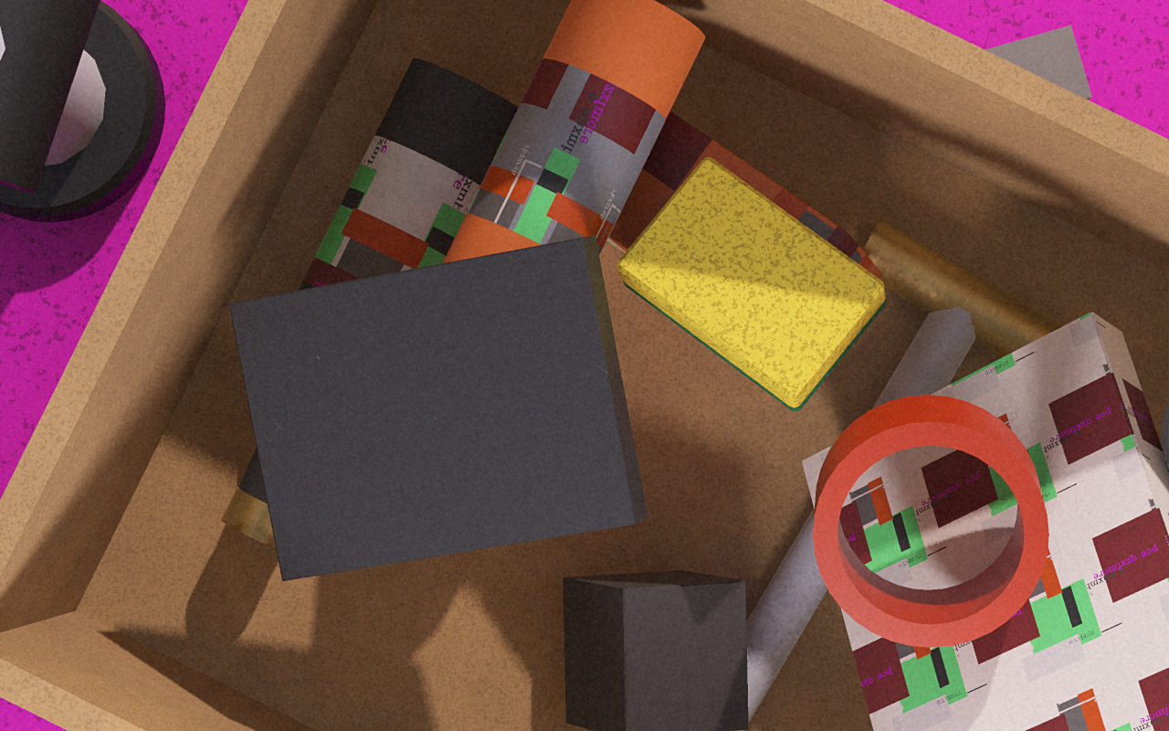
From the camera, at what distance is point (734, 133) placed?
127.8 centimetres

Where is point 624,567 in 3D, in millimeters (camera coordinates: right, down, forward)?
(19, 96, 1271)

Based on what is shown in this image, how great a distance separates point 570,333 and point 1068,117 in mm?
218

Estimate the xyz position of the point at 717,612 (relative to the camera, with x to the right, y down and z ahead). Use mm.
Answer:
(60, 111, 1203)

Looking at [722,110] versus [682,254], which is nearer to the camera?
[682,254]

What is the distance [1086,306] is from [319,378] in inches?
15.05

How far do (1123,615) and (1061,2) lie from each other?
32.6 centimetres

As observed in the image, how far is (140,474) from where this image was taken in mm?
1265

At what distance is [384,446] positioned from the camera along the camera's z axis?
3.671 feet

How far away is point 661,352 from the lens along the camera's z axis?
127.4 cm

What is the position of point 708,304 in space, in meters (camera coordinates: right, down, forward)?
(0.053, -0.026, 1.138)

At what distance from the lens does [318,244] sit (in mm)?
1277

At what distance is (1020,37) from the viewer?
128.1 cm

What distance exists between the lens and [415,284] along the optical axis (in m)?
1.110

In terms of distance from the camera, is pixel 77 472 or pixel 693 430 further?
pixel 693 430

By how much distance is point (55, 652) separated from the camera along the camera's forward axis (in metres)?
1.129

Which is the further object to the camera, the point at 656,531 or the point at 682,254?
the point at 656,531

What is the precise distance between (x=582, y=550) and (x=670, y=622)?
92 millimetres

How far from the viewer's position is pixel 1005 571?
1116 mm

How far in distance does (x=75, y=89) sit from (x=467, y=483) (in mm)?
254

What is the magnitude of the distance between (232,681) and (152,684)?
0.339ft
